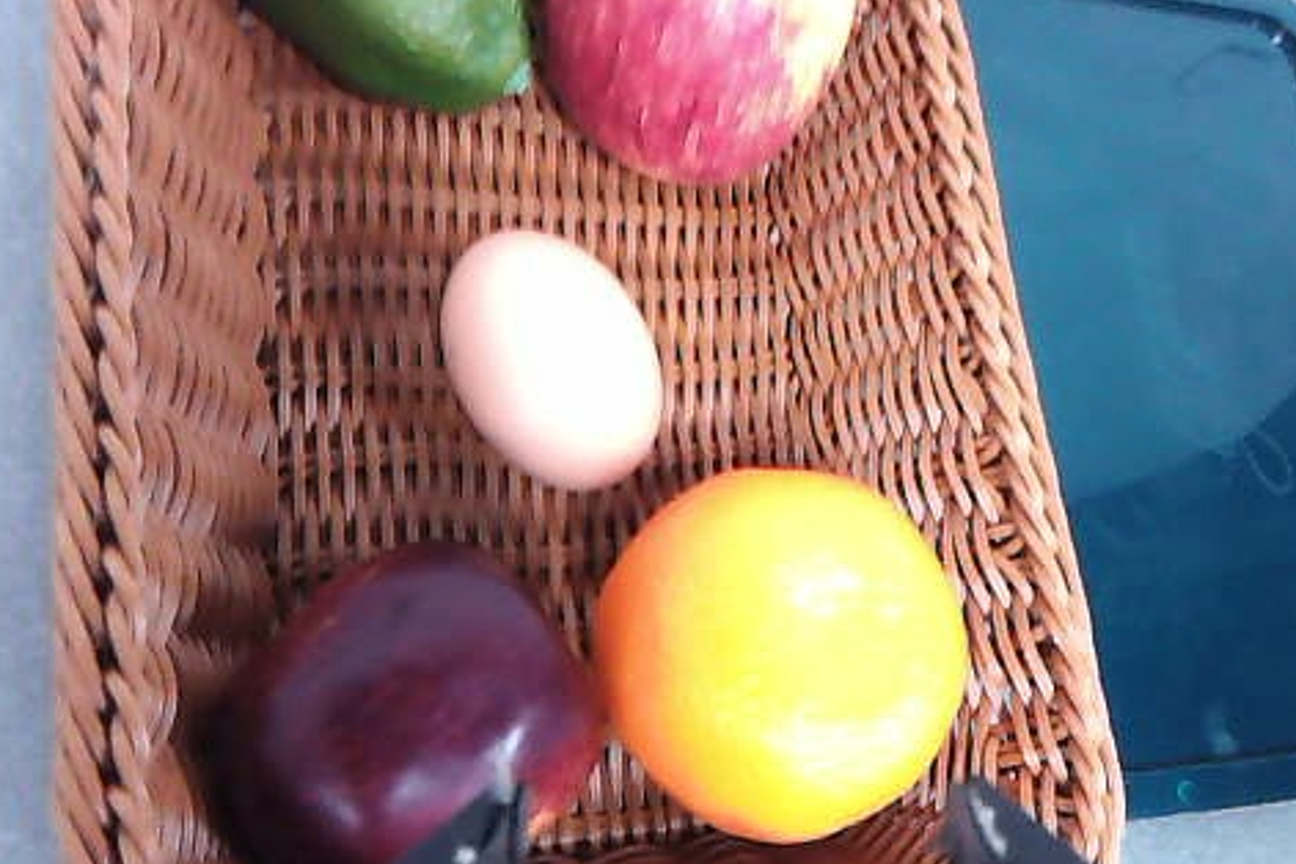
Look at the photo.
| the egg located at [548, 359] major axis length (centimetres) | 6.0 |
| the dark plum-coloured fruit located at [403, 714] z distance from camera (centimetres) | 21.0 |
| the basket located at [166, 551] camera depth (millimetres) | 223 |
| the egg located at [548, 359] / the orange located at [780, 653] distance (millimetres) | 79 |
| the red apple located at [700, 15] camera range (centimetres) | 26.7 |
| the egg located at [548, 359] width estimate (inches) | 1.7 |
